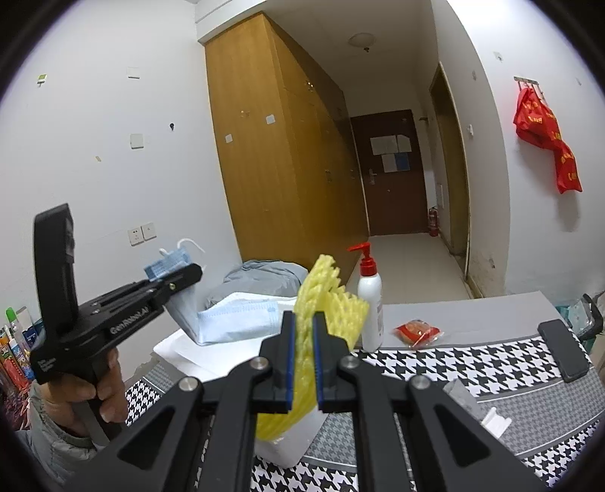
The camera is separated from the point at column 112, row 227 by 85.1 cm.
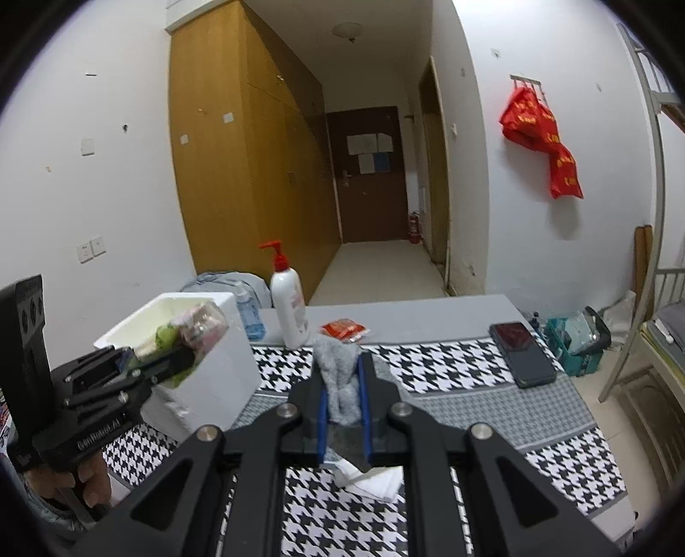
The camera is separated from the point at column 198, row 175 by 135.2 cm.
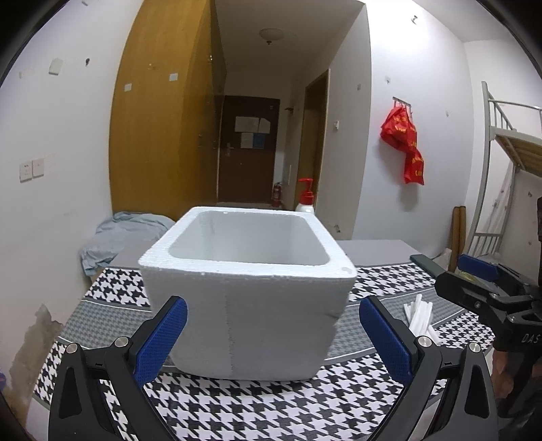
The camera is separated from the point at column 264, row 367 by 19.2 cm.
